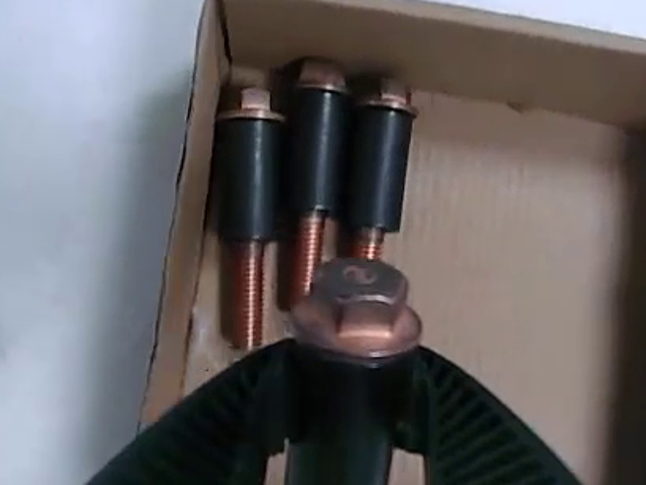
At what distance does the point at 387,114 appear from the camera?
20.8cm

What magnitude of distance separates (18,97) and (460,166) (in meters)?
0.136

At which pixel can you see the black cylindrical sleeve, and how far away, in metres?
(332, 466), 0.123 metres

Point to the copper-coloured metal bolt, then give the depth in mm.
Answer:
[357, 313], 113 mm

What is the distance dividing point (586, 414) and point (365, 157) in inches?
4.19

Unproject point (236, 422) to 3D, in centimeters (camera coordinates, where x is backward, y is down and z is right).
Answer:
(-10.6, 2.6, -1.3)

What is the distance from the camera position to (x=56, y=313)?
0.708 ft

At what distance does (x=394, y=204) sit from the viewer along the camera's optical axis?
0.209m

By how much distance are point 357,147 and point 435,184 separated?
0.031m

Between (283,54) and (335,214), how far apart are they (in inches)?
1.93

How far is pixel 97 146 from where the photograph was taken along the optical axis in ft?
0.727

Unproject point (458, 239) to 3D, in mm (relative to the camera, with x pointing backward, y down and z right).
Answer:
(-223, -1, 43)

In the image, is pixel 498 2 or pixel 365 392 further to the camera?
pixel 498 2

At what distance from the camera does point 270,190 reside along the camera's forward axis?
20.4cm

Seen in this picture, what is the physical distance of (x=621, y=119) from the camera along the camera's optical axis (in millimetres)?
223

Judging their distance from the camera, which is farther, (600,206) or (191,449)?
(600,206)

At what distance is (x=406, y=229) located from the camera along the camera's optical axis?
8.76 inches

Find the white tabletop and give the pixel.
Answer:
(15, 182)

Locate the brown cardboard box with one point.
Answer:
(534,247)

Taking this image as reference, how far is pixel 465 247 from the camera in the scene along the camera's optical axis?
8.77 inches
